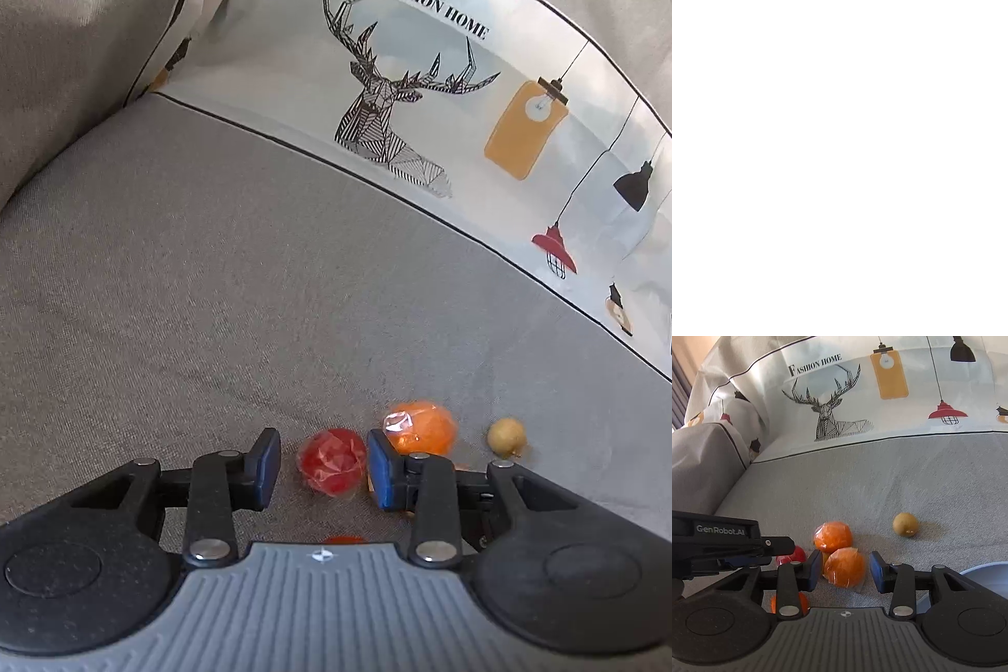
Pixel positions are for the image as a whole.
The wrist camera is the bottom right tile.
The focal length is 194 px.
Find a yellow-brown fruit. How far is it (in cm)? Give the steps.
Pixel: (906, 524)
Opposite edges: (904, 537), (907, 512)
Size in the image = sqrt((907 - 904)**2 + (537 - 512)**2) = 25 px
Real size ~ 2.6 cm
Distance = focal length * real size / size in the image = 194 * 2.6 / 25 = 20.2 cm
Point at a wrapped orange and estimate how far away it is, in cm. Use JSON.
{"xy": [845, 566], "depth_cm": 16.4}
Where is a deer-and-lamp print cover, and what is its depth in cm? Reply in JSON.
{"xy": [874, 401], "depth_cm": 36.2}
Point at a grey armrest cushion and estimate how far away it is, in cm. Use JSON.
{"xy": [693, 465], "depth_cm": 25.8}
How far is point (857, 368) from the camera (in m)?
0.334
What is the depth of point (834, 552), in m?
0.178
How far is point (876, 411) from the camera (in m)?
0.362
